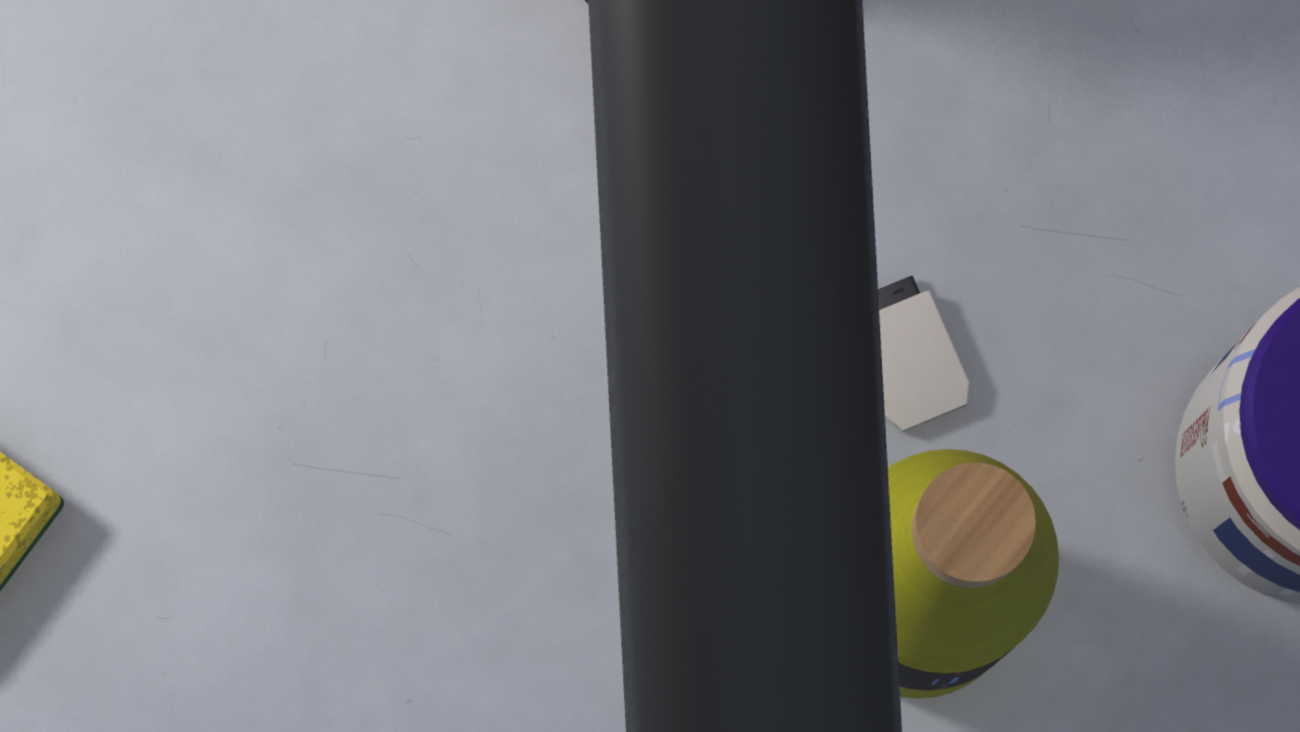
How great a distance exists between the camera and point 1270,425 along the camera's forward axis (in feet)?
3.587

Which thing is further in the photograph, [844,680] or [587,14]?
[587,14]

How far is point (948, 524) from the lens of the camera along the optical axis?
3.253 ft

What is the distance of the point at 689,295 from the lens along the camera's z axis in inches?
23.94

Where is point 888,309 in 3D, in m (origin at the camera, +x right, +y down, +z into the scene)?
(0.074, -0.017, 1.225)

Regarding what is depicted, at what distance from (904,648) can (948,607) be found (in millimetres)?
34

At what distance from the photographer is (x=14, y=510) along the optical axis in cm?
120.1

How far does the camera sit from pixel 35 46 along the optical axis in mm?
1247

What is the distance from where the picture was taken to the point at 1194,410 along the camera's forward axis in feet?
3.905

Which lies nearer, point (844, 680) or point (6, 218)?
point (844, 680)

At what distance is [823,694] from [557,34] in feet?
2.170

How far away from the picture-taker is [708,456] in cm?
60.6

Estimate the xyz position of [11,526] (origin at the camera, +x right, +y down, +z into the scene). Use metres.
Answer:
(-0.193, 0.049, 1.200)

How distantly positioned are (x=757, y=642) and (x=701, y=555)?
16mm

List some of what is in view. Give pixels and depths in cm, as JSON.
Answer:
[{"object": "plug", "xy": [917, 358], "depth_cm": 122.3}]

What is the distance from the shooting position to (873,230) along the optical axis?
2.056ft

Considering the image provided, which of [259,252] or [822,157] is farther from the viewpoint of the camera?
[259,252]

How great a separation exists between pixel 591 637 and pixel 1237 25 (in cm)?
28.0
